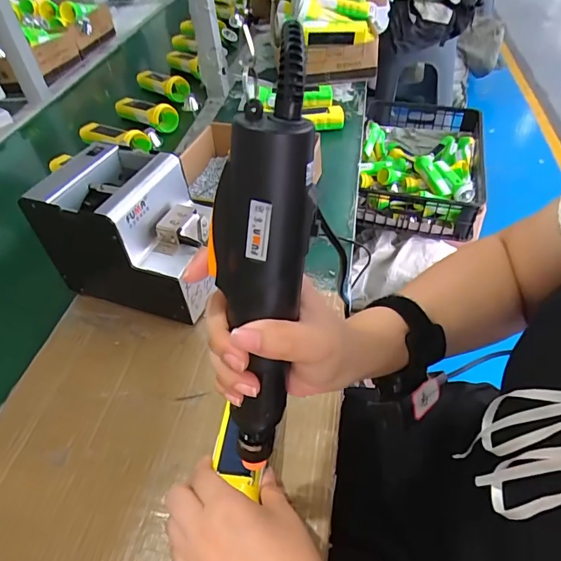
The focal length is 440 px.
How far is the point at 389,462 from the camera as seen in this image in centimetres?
48.2

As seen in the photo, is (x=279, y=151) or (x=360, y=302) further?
(x=360, y=302)

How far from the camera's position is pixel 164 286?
1.522 feet

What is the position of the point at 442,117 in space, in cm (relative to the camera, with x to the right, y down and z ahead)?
(56.2, -56.6, 153.1)

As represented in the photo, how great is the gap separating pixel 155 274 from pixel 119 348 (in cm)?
10.1

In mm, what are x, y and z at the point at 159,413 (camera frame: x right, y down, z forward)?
(-117, 129, 428)

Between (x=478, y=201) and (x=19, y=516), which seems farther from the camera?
(x=478, y=201)

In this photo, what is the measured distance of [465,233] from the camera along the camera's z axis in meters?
1.235

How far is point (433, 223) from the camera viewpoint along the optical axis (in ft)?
4.050

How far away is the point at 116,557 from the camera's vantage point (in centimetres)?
34.6

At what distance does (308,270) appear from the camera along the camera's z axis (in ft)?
1.806

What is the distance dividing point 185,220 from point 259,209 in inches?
11.62

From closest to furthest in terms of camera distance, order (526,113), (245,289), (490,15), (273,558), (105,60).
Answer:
(245,289), (273,558), (105,60), (490,15), (526,113)

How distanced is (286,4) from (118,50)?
524 millimetres

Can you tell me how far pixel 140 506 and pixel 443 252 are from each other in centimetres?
123.5

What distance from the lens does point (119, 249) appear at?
45.0cm

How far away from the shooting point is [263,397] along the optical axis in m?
0.270

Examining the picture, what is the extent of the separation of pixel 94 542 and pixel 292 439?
0.180 metres

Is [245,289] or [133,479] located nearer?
[245,289]

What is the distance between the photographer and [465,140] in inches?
56.20

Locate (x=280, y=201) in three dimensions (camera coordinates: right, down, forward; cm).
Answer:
(0.0, -3.6, 20.3)

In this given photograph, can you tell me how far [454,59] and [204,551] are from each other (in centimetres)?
242.1

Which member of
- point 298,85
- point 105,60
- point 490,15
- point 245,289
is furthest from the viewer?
point 490,15
